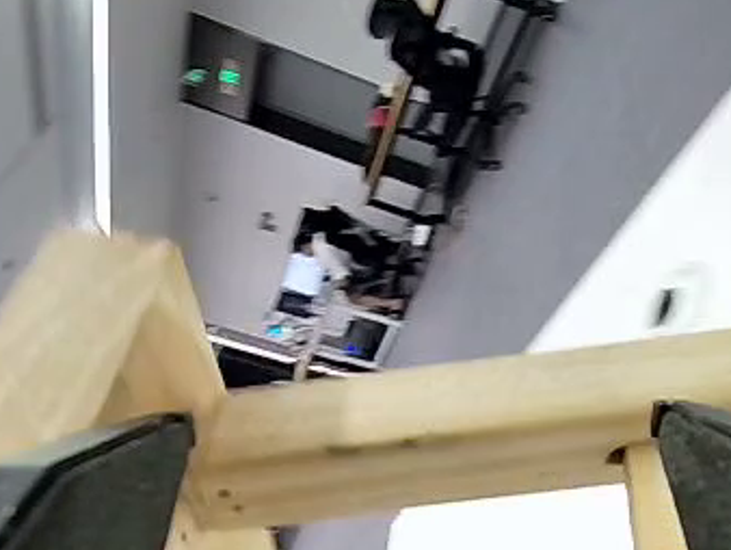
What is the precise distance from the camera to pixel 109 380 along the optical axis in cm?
10.3

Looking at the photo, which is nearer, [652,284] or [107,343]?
[107,343]

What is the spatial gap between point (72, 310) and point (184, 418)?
29mm

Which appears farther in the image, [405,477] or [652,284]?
[652,284]

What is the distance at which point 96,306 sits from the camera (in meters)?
0.114

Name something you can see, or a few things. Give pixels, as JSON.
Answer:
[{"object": "crossbars", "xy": [669, 386]}]

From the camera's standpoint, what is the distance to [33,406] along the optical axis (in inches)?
4.01

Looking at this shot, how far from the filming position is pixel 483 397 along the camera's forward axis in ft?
0.360

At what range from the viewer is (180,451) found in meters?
0.097

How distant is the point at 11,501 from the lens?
6.6cm

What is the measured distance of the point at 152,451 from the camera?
9.1cm

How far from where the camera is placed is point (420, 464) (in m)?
0.110

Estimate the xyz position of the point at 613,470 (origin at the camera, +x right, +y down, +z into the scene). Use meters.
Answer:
(0.045, 0.035, 0.112)

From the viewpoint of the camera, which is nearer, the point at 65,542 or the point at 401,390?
the point at 65,542

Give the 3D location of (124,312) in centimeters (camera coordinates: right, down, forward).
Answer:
(-3.9, 0.7, 11.2)

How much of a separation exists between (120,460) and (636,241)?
537 millimetres

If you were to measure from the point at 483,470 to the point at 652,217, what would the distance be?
0.483 meters

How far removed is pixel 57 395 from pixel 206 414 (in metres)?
0.026
